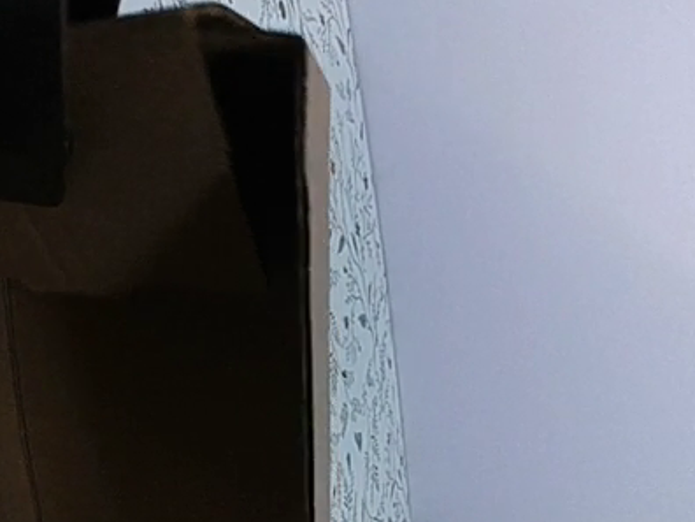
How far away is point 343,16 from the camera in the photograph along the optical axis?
0.619 metres

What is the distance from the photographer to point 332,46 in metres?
0.562

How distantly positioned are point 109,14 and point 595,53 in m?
0.625

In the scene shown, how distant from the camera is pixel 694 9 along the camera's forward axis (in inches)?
21.67

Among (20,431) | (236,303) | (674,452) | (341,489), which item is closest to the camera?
(236,303)

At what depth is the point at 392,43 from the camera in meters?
0.644

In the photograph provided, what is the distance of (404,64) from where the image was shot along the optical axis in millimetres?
648

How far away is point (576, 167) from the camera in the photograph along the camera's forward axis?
2.079 ft

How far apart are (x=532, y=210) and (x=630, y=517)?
46.1 centimetres

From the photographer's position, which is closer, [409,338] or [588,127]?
[588,127]

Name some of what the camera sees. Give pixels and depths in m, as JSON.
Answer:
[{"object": "box", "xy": [157, 399], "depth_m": 0.120}]

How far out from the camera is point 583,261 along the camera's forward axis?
2.162 feet

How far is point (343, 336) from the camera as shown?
0.519 meters

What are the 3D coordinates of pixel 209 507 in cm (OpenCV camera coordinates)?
(-2.9, 5.3, 12.0)

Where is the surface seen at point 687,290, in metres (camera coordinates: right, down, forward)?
(0.405, 0.031, 0.636)

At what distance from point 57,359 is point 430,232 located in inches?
23.20

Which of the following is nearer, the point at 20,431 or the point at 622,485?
the point at 20,431

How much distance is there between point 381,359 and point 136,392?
1.837 feet
